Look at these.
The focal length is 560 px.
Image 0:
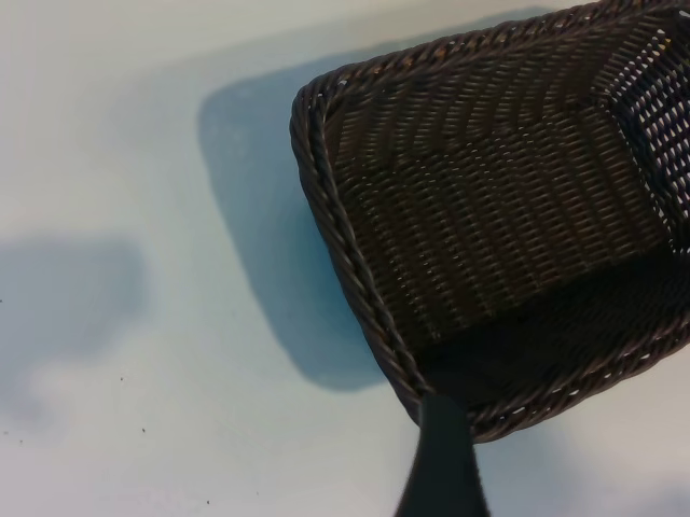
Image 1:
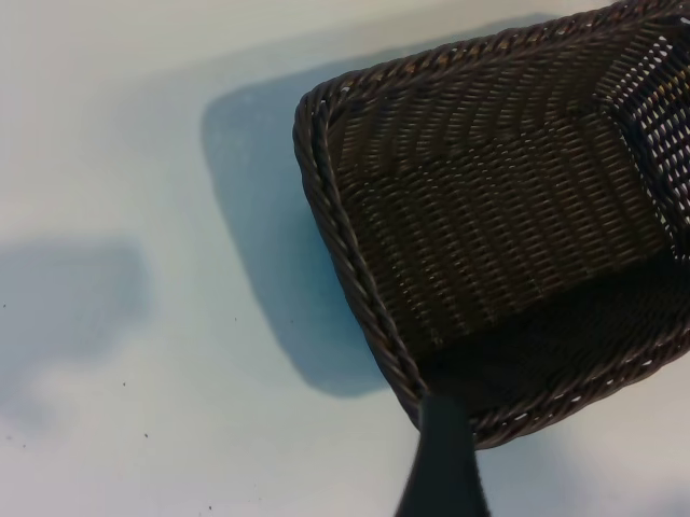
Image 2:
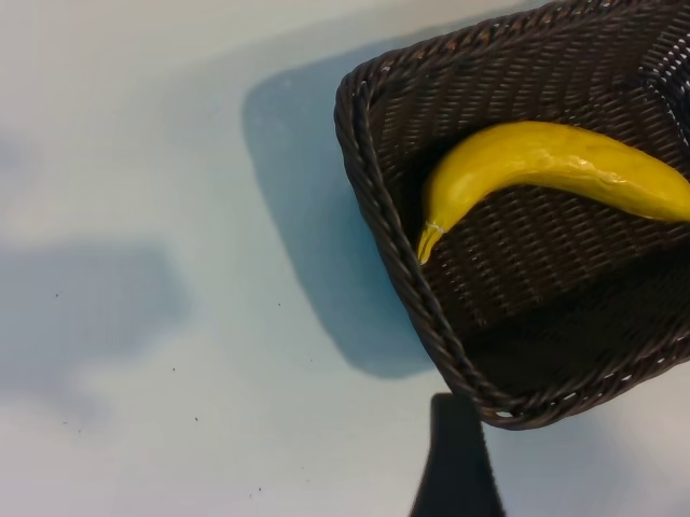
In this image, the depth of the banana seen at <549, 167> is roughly 35.3 centimetres.
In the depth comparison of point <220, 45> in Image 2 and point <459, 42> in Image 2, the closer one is point <459, 42> in Image 2.
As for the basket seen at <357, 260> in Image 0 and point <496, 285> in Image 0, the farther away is point <496, 285> in Image 0.
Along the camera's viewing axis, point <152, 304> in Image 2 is 32.5 centimetres out.
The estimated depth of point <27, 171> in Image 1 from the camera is 32.5 centimetres.
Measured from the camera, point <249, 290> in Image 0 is 34.6 centimetres away.
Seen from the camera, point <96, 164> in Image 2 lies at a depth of 33.6 centimetres.
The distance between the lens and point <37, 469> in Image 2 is 28.9 centimetres.
